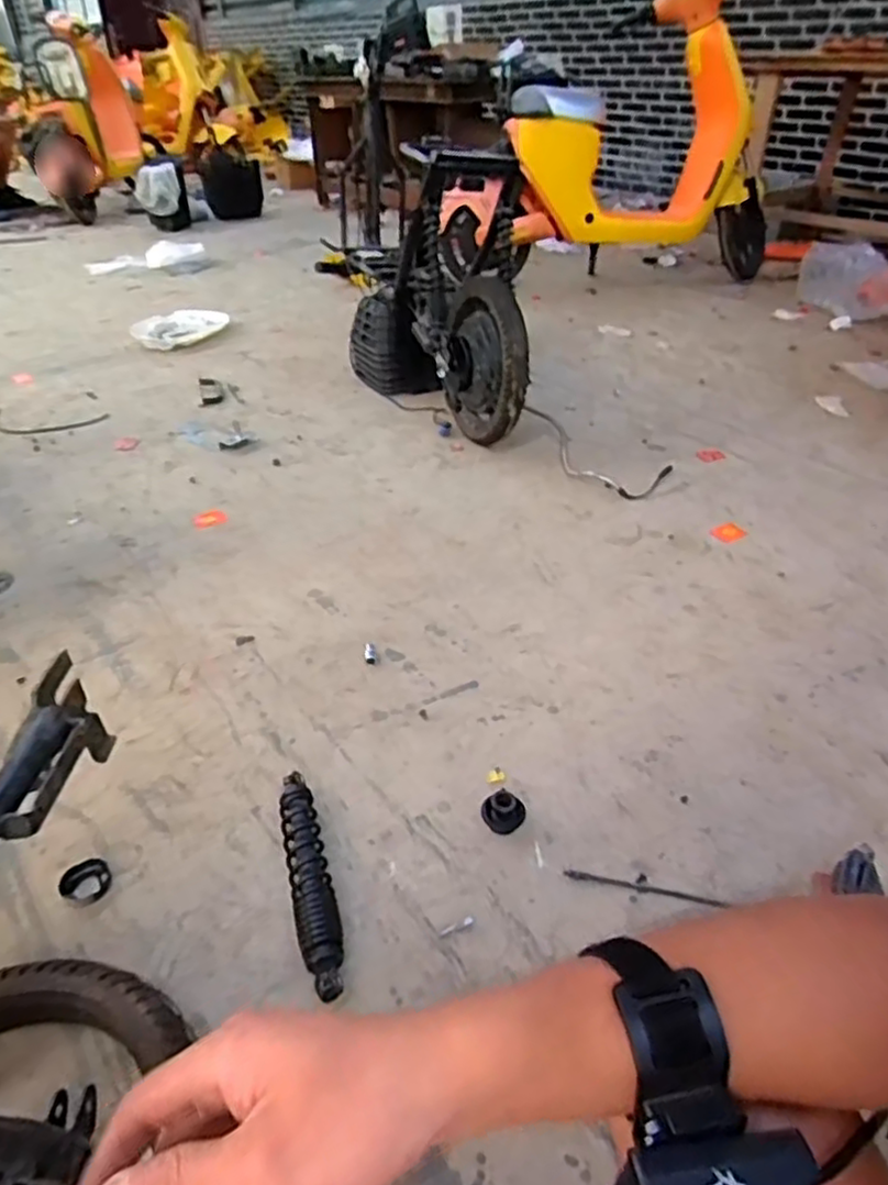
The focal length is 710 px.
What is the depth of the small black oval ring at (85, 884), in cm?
84.3
